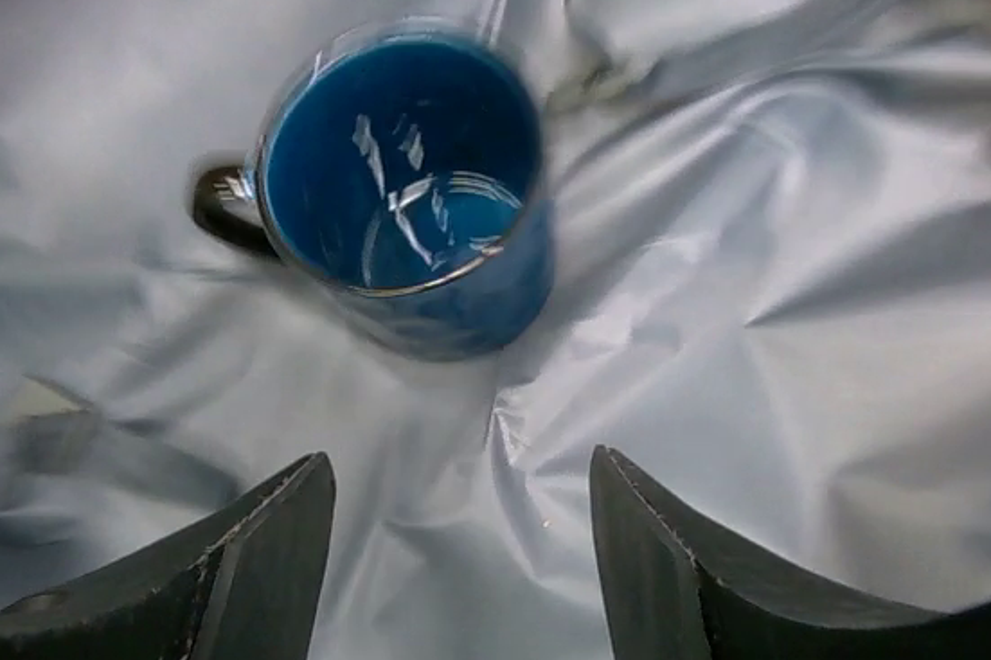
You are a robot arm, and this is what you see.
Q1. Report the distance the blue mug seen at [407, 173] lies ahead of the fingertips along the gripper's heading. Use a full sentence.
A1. The gripper's remaining advance to be level with the blue mug seen at [407, 173] is 5.8 in.

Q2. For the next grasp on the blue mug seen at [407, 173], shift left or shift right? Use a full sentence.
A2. Horizontally, the blue mug seen at [407, 173] is offset from the gripper to the left.

